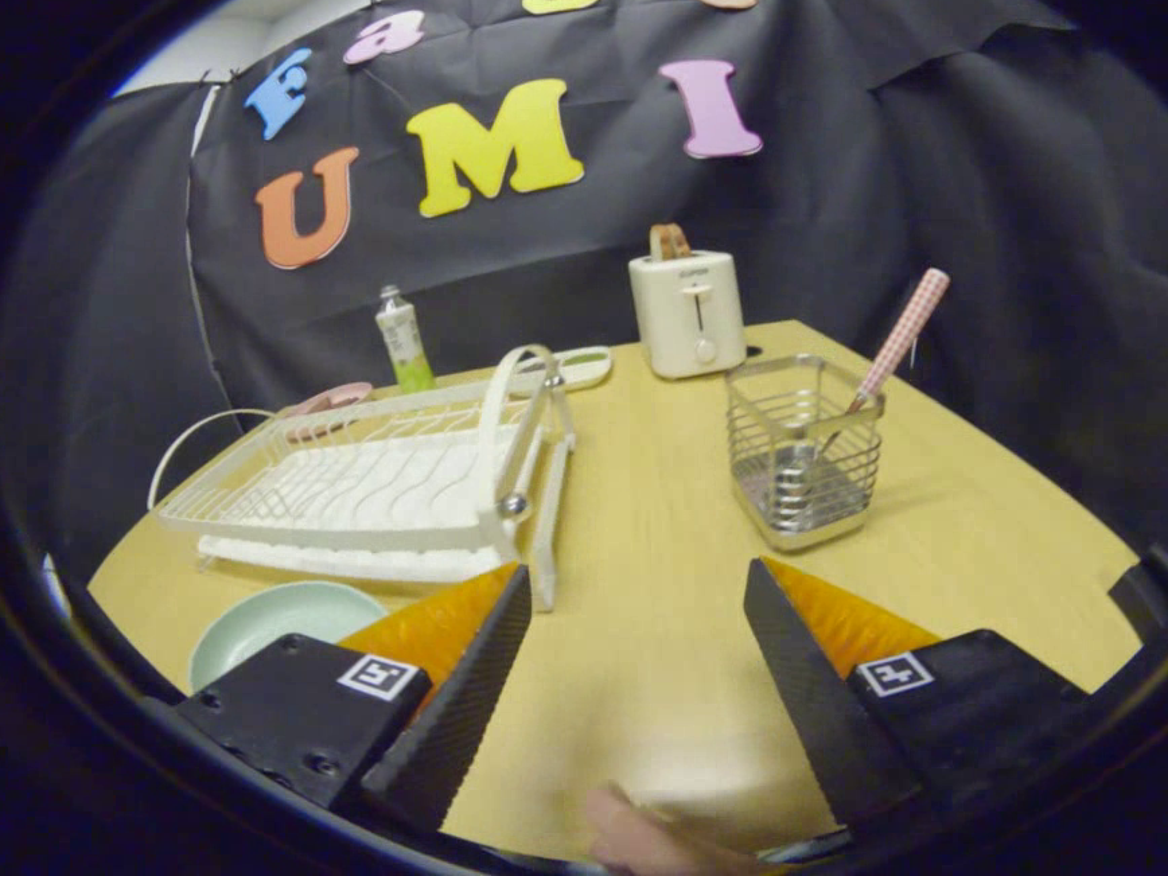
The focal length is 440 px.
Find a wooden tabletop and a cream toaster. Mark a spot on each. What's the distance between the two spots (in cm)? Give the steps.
Wooden tabletop: at (643, 555), depth ≈ 26.7 cm
Cream toaster: at (689, 308), depth ≈ 50.7 cm
Offset in the image plane ≈ 24.8 cm
Depth offset = 50.7 - 26.7 = 24.0 cm
Straight-line distance = √(offset in the image plane² + depth offset²) = √(24.8² + 24.0²) = 34.5 cm
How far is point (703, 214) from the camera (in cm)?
78.7
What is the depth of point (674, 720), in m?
0.142
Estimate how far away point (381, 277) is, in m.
0.766
